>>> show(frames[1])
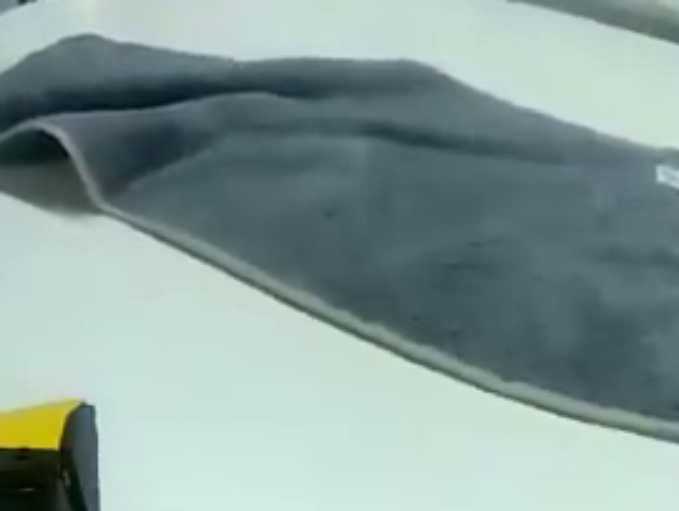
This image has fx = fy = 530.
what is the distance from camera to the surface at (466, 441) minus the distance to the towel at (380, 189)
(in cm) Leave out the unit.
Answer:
-13.2
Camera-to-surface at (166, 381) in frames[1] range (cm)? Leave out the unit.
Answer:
21.7
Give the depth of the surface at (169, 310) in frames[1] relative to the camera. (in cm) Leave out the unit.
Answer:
24.9
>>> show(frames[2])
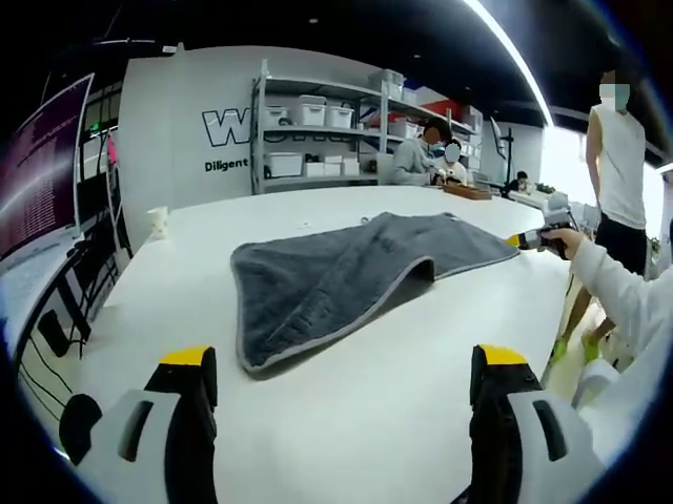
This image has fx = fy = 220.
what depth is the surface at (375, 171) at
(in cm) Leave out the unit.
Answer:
320.8
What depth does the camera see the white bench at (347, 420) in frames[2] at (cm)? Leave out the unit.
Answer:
13.8
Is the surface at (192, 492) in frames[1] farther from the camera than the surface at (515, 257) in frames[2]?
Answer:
No.
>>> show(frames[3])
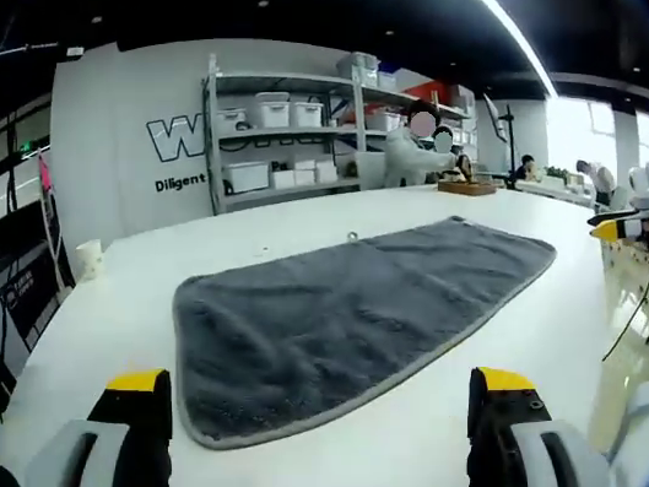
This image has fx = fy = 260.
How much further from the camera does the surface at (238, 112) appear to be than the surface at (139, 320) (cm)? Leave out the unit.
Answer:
172.0
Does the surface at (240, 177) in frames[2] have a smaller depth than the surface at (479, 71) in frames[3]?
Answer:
Yes.
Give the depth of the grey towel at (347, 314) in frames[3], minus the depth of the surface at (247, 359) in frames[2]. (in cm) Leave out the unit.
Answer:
10.4
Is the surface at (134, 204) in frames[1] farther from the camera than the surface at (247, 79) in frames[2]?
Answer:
No.
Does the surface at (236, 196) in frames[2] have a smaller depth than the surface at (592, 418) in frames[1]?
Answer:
No.
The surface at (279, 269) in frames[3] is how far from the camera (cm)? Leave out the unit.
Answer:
41.7
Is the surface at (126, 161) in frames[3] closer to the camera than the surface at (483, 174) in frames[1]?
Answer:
No.
